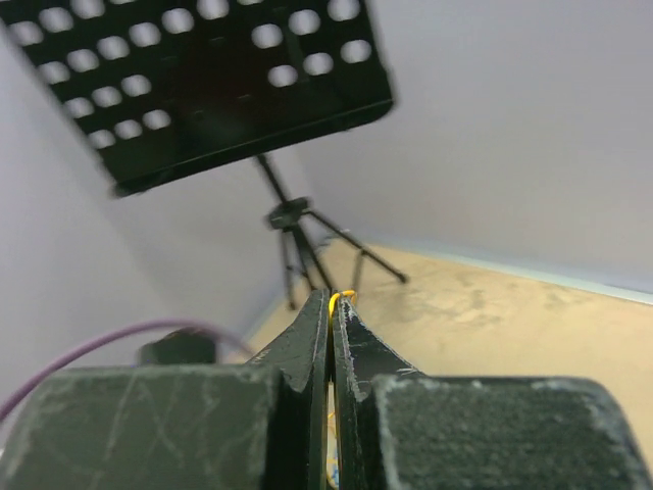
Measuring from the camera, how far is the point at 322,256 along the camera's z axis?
100.4 centimetres

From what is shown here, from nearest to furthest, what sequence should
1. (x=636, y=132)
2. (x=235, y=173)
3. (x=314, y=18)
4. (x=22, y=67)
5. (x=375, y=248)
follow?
1. (x=314, y=18)
2. (x=636, y=132)
3. (x=22, y=67)
4. (x=235, y=173)
5. (x=375, y=248)

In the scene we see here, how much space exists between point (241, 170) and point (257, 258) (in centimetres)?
20.3

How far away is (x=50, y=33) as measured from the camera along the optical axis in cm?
44.0

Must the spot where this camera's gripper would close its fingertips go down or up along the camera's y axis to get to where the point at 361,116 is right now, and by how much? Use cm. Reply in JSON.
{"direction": "up", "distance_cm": 17.0}

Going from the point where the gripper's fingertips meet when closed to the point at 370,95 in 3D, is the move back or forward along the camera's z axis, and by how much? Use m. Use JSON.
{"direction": "forward", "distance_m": 0.301}

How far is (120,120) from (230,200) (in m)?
0.35

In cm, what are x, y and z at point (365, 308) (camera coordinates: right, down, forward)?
(6.4, 11.8, 82.3)

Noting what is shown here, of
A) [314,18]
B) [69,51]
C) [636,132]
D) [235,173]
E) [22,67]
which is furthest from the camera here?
[235,173]

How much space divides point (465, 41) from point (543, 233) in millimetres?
348

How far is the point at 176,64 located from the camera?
0.45 m

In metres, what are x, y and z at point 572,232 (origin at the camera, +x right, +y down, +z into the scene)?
(0.397, -0.032, 0.663)

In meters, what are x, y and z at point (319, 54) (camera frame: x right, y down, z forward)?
(-0.016, -0.212, 0.431)

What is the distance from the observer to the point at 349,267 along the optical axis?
0.94 meters

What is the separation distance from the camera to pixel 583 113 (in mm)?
538

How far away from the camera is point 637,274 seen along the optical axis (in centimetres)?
64.3

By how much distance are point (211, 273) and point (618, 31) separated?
761mm

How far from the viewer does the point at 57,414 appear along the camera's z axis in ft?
0.10

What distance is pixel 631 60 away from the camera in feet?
1.54

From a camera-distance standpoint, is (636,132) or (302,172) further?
(302,172)

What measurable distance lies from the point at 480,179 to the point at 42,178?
0.70 metres

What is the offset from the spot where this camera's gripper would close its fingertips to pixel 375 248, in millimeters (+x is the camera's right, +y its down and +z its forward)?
(99, -24, 802)

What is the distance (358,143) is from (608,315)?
538 mm

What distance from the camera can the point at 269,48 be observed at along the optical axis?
0.43 metres

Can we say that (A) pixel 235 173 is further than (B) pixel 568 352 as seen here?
Yes

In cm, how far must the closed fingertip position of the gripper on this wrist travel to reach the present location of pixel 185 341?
25.9

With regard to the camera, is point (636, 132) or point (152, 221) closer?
point (636, 132)
